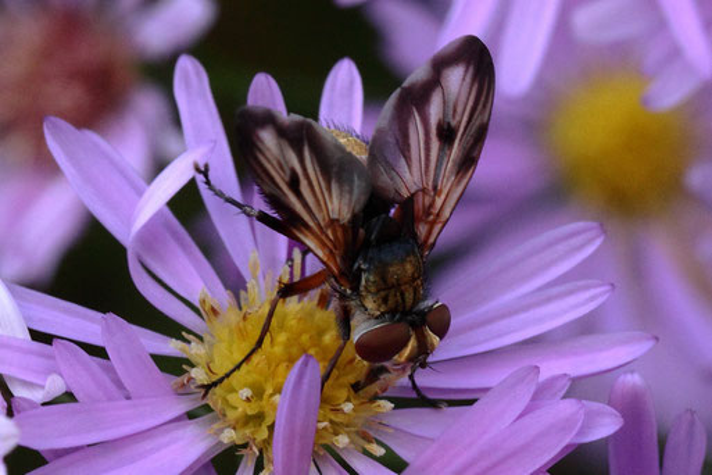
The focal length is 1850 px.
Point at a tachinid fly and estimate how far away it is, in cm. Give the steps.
Position in the image: (374, 203)
Endpoints: (324, 381), (451, 42)
Size in pixels = √((451 − 324)² + (381 − 42)²) = 362 px
True size ≈ 1.1 cm
Distance from the camera = focal length × true size ÷ size in pixels = 1850 × 1.1 ÷ 362 = 5.6 cm
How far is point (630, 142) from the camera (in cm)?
7.8
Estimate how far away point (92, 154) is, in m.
0.054
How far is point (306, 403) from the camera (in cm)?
4.8
